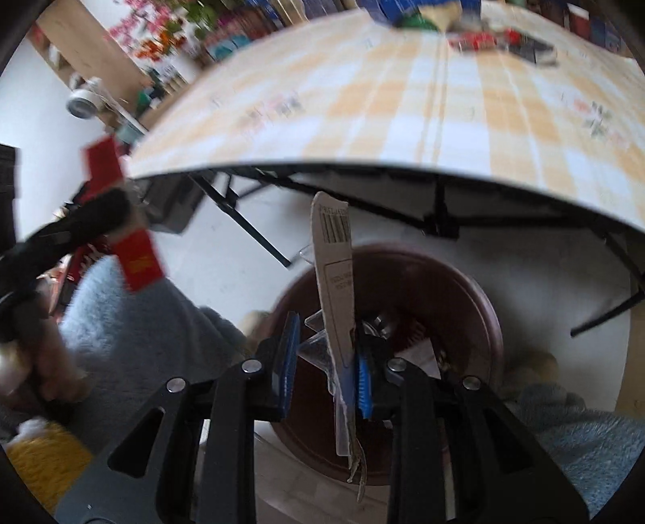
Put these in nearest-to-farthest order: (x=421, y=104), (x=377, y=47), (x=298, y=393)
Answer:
(x=421, y=104)
(x=377, y=47)
(x=298, y=393)

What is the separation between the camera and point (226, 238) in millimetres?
897

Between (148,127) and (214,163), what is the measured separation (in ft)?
5.53

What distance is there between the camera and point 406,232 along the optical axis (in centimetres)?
64.1

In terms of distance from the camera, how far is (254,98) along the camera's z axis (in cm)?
23.0

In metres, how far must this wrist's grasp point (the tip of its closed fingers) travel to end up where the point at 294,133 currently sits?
0.13

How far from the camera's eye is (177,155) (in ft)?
0.81

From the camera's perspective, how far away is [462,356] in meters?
0.29

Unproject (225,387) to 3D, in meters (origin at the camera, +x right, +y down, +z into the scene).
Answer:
(-0.029, 0.039, 0.064)

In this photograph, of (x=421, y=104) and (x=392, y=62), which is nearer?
(x=421, y=104)

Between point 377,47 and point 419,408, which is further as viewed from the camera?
point 377,47

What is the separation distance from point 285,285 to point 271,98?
55.6cm

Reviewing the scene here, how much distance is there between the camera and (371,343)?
9.3cm

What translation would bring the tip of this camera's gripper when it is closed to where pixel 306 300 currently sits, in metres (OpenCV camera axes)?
(-0.022, 0.016, 0.178)

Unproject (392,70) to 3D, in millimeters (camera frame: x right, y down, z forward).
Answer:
(59, -159, 161)

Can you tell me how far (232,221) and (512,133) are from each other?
95.6cm

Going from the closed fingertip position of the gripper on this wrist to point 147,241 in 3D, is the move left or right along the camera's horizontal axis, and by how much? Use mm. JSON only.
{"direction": "left", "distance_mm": 88}

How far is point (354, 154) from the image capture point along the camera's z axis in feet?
0.42

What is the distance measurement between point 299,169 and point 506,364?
0.58m

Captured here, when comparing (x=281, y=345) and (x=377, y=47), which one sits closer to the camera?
(x=281, y=345)

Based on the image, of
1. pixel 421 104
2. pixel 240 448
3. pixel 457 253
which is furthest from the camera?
pixel 457 253

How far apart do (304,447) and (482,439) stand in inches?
9.10

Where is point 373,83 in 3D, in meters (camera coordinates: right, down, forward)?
(0.039, -0.139, 0.158)

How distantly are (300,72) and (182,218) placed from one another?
1.02 metres

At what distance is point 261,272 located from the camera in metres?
0.77

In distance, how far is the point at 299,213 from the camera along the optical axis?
80.9cm

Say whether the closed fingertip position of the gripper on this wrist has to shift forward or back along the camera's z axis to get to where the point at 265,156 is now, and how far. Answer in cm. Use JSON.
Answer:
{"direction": "forward", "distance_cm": 3.0}
